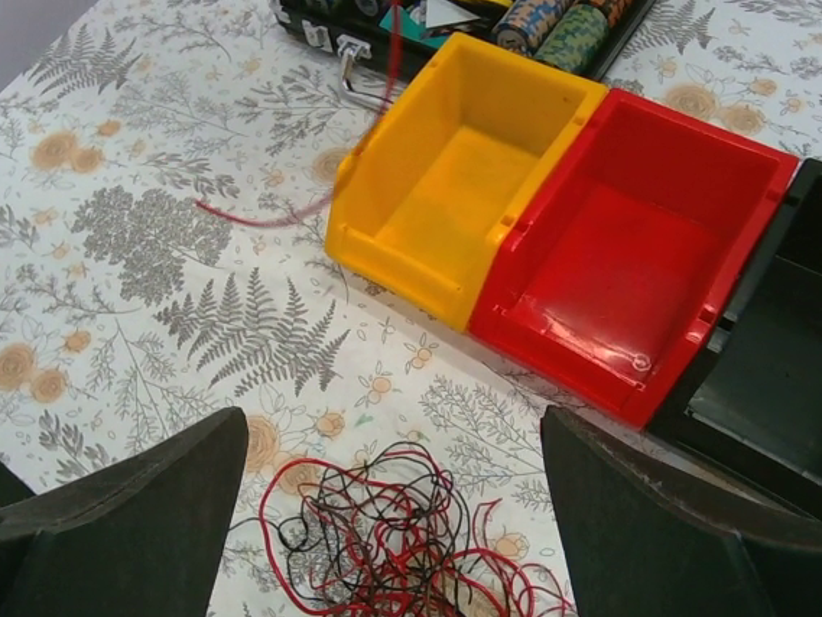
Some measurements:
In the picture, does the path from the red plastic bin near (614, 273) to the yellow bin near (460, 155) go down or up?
up
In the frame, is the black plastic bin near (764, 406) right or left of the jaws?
right
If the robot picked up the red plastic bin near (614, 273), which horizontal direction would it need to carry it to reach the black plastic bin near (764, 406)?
right
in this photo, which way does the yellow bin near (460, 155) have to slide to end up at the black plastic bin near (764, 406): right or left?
right
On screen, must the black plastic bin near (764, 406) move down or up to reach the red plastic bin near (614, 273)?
up
